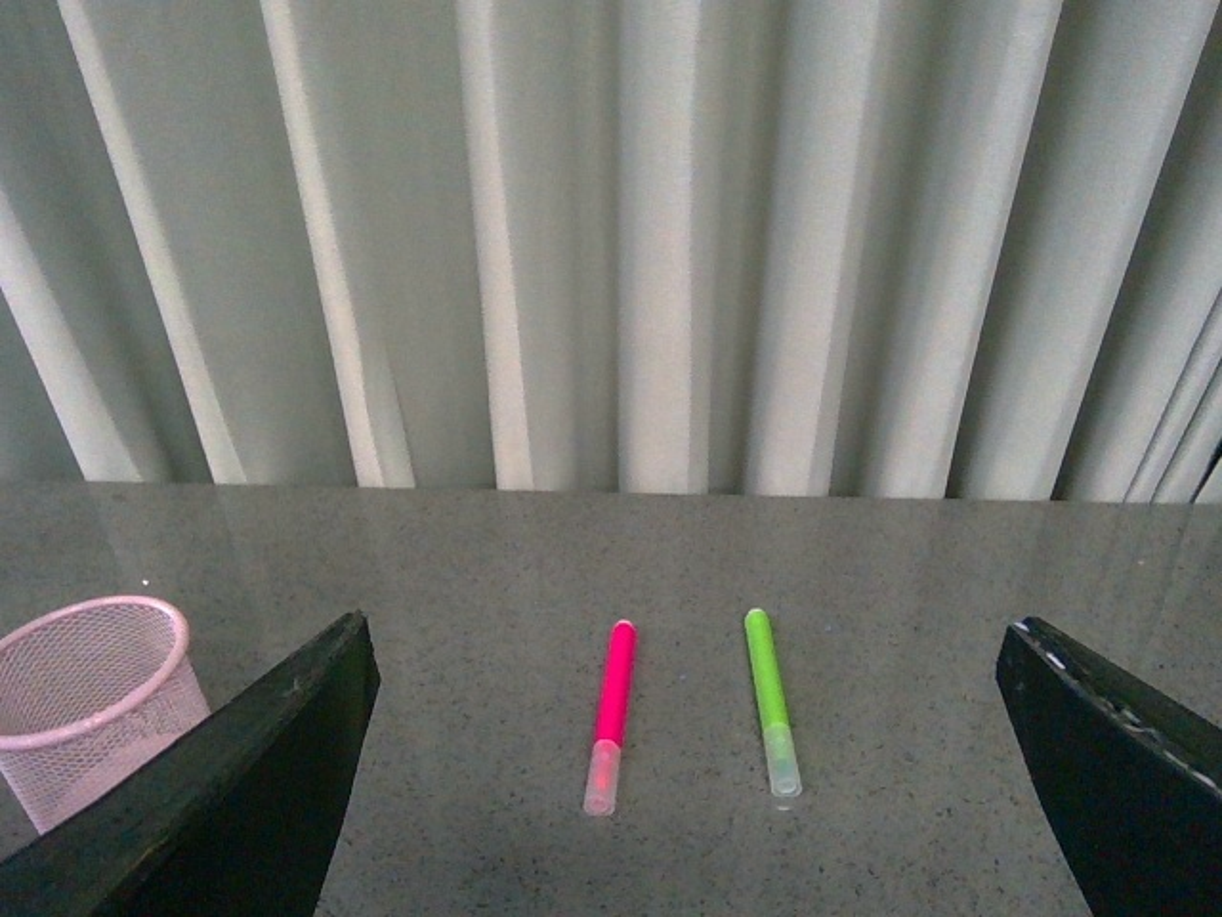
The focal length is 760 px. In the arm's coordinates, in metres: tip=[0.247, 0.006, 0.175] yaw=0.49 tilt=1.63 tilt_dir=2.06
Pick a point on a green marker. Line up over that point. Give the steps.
Green marker: at (770, 696)
Spot straight below the gripper: below the picture
Error right in the picture ~ 0.073 m
Error up in the picture ~ 0.247 m
Picture right, in the arm's axes = (cos(yaw), sin(yaw)) = (cos(0.49), sin(0.49)) = (0.882, 0.471)
Picture up, in the arm's axes = (-sin(yaw), cos(yaw)) = (-0.471, 0.882)
Move = error right * picture right + error up * picture up = 0.073 * (0.882, 0.471) + 0.247 * (-0.471, 0.882) = (-0.052, 0.252) m
New position = tip + move = (0.247, 0.006) + (-0.052, 0.252) = (0.195, 0.258) m
Length of the move = sqrt((-0.052)**2 + 0.252**2) = 0.257 m
Lined up already (within 0.02 m)? 0.257 >= 0.02, so no
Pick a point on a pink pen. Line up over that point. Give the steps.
Pink pen: at (617, 679)
Spot straight below the gripper: below the picture
Error right in the picture ~ -0.013 m
Error up in the picture ~ 0.261 m
Picture right, in the arm's axes = (cos(yaw), sin(yaw)) = (cos(0.49), sin(0.49)) = (0.882, 0.471)
Picture up, in the arm's axes = (-sin(yaw), cos(yaw)) = (-0.471, 0.882)
Move = error right * picture right + error up * picture up = -0.013 * (0.882, 0.471) + 0.261 * (-0.471, 0.882) = (-0.134, 0.224) m
New position = tip + move = (0.247, 0.006) + (-0.134, 0.224) = (0.113, 0.230) m
Length of the move = sqrt((-0.134)**2 + 0.224**2) = 0.261 m
Lined up already (within 0.02 m)? 0.261 >= 0.02, so no
